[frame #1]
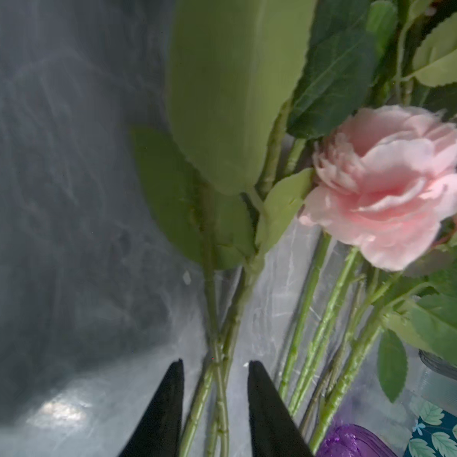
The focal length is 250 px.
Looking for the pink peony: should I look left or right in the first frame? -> right
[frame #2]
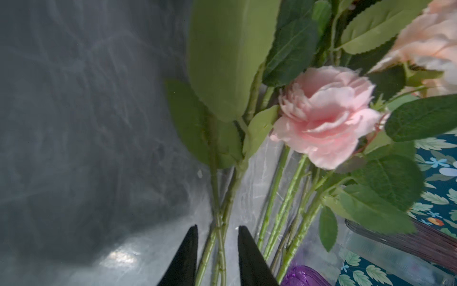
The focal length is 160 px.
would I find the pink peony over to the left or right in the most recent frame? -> right
